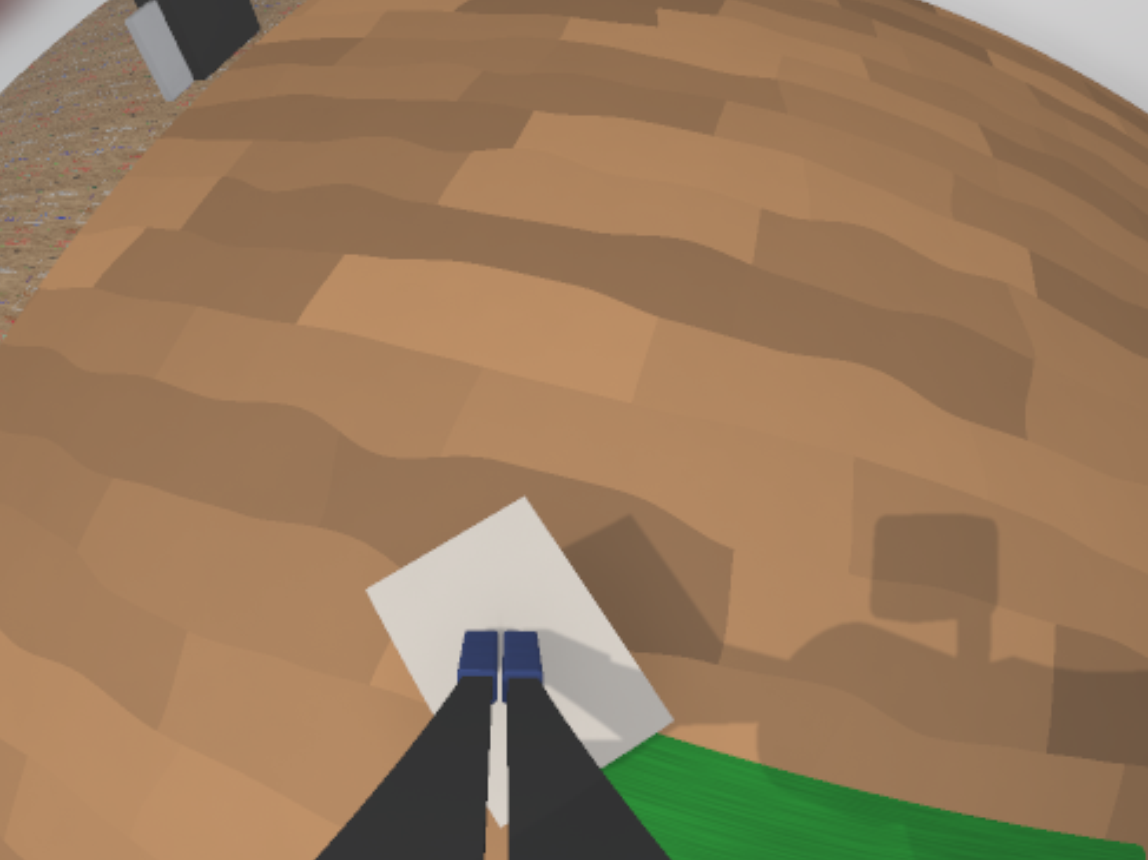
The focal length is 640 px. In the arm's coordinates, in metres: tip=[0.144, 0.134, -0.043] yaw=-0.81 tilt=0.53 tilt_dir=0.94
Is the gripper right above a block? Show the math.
Block: pixel (519, 597)
Going straight down, the gripper lands at: (502, 647)
Error right in the picture ≈ 0.005 m
Error up in the picture ≈ 0.014 m
Picture right, in the arm's axes = (cos(yaw), sin(yaw)) = (cos(-0.81), sin(-0.81)) = (0.689, -0.724)
Picture up, in the arm's axes = (-sin(yaw), cos(yaw)) = (0.724, 0.689)
Move = error right * picture right + error up * picture up = 0.005 * (0.689, -0.724) + 0.014 * (0.724, 0.689) = (0.014, 0.006) m
Target = tip + move = (0.144, 0.134) + (0.014, 0.006) = (0.158, 0.140) m
Distance to move = sqrt(0.014^2 + 0.006^2) = 0.015 m
Lined up (within 0.02 m)? 0.015 < 0.02, so yes
